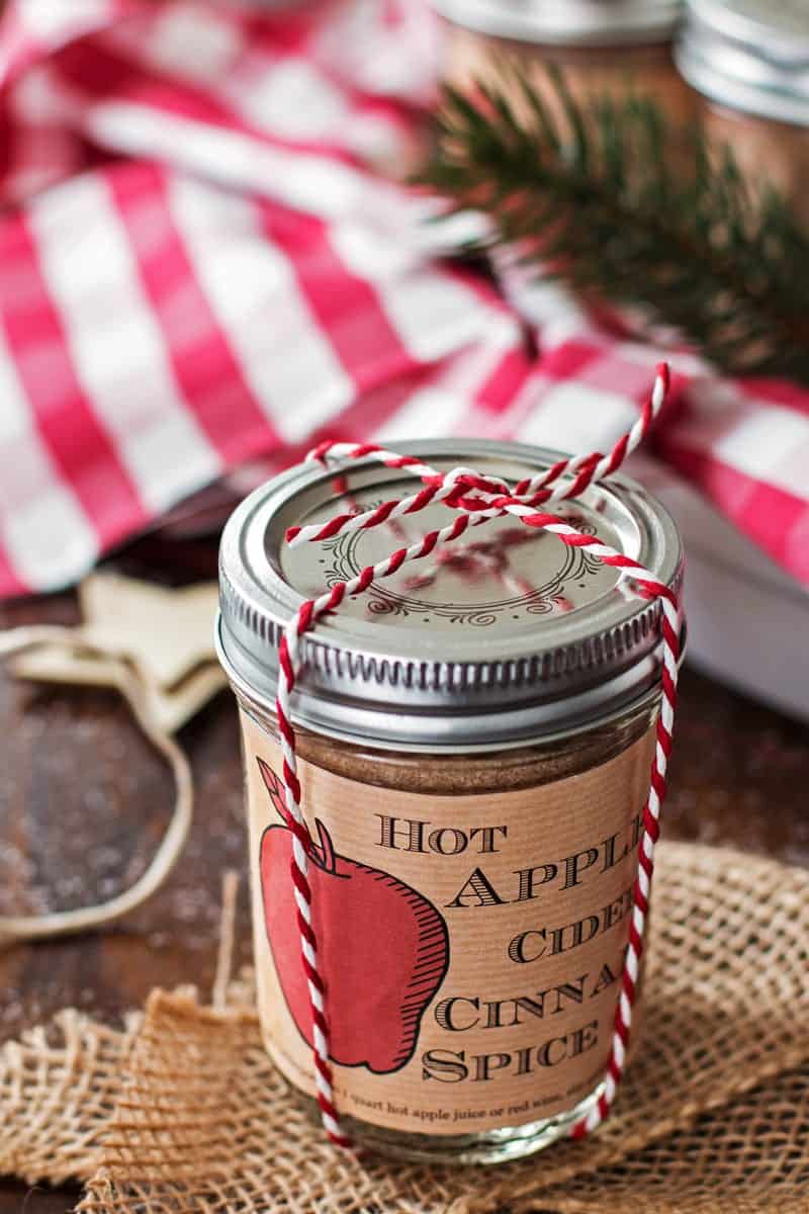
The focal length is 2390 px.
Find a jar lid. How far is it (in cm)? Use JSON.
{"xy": [448, 611], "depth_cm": 38.5}
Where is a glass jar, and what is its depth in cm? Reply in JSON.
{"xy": [451, 799], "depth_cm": 37.9}
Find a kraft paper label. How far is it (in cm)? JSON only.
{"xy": [449, 940], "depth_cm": 39.3}
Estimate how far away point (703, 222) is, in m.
0.527
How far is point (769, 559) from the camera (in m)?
0.529
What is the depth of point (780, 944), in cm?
47.4
